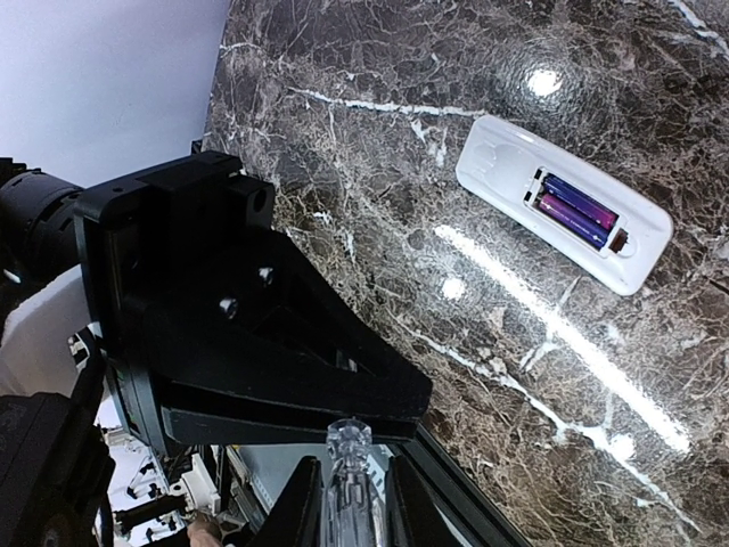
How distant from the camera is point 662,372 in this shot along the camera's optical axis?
162mm

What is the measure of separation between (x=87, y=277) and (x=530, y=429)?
0.858ft

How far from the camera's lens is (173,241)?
3.99 inches

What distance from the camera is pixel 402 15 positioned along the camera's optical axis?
0.26 metres

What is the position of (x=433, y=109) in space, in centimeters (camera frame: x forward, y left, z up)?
(25.8, -5.7, 11.7)

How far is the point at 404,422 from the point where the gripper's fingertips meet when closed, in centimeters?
2.5

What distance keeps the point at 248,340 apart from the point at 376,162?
0.24 m

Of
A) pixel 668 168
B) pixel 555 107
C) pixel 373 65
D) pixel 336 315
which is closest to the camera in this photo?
pixel 336 315

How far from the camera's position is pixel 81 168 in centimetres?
55.9

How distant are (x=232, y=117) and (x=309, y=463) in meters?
0.54

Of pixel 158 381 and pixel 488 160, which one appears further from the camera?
pixel 488 160

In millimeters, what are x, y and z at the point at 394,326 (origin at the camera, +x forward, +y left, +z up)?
(324, -34, -43)

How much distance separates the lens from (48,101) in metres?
0.45

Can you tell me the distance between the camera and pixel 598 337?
0.19 m

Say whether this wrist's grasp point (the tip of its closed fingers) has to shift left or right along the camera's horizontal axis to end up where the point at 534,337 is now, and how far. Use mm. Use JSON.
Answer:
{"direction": "right", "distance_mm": 113}

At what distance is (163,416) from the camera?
0.344ft

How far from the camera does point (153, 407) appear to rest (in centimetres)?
10.3

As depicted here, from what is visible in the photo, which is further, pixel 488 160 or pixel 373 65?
pixel 373 65

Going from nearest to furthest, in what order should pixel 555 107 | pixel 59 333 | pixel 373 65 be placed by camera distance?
pixel 59 333
pixel 555 107
pixel 373 65

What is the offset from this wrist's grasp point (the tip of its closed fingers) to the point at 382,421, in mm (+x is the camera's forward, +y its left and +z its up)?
(16, -8, 9)

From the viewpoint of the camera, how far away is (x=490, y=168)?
212 mm

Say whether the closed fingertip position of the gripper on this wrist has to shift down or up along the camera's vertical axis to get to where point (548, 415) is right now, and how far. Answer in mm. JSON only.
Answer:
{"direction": "down", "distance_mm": 39}

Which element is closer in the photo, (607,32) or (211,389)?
(211,389)

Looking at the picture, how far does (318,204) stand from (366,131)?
9.6 cm

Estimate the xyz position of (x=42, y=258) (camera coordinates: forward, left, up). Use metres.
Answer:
(0.112, 0.114, 0.006)

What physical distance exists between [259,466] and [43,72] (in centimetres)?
76.6

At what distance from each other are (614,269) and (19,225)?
0.879 ft
